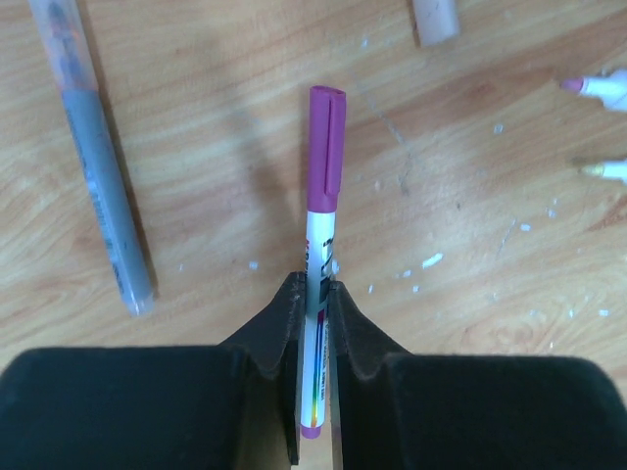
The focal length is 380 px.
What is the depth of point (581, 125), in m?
0.137
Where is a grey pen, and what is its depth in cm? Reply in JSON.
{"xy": [57, 17], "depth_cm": 11.6}
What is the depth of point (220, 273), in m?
0.151
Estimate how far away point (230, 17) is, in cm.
12.5
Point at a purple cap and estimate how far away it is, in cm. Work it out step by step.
Location: (327, 102)
Opposite edges: (325, 213), (328, 87)
Size in pixels = √((328 − 325)² + (213 − 87)²) = 126 px
True size ≈ 4.0 cm
Distance = focal length × true size / size in pixels = 380 × 4.0 / 126 = 12.1 cm
